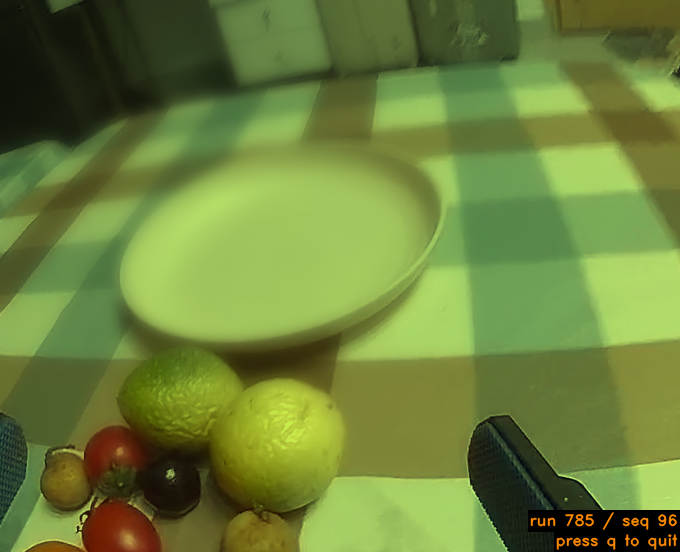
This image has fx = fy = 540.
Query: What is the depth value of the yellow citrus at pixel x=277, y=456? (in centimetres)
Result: Approx. 17.4 cm
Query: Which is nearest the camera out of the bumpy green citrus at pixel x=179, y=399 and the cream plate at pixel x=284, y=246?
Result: The bumpy green citrus
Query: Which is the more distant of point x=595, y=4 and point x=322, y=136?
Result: Point x=595, y=4
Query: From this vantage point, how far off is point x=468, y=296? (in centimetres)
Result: Approx. 27.6 cm
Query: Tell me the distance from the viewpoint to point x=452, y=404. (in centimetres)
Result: Approx. 22.5 cm
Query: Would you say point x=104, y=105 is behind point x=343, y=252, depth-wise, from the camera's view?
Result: Yes
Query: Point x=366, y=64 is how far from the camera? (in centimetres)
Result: Approx. 173.1 cm
